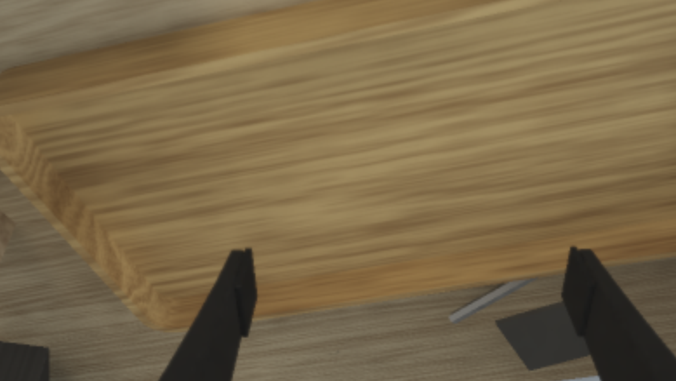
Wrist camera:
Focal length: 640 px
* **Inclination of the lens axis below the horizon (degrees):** 43
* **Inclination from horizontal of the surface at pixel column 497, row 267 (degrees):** 90
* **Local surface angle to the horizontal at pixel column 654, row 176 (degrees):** 0
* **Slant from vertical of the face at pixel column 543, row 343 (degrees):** 90
